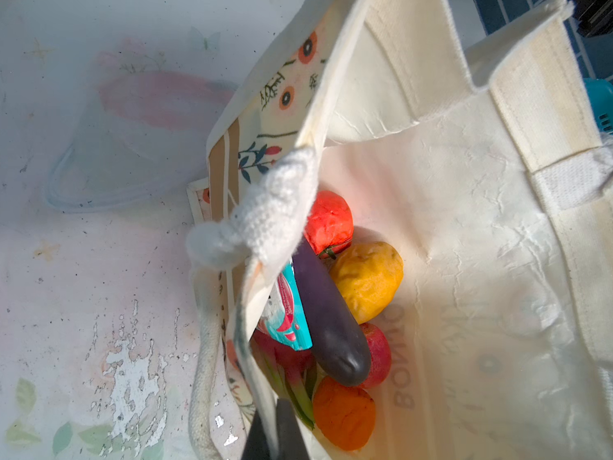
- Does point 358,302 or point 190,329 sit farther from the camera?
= point 190,329
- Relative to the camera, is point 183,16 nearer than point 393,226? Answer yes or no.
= No
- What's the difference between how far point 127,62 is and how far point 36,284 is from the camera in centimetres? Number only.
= 8.5
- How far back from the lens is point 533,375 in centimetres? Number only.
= 23.5
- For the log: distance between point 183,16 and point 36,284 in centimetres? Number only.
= 36.8
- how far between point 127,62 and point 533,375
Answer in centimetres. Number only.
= 51.7
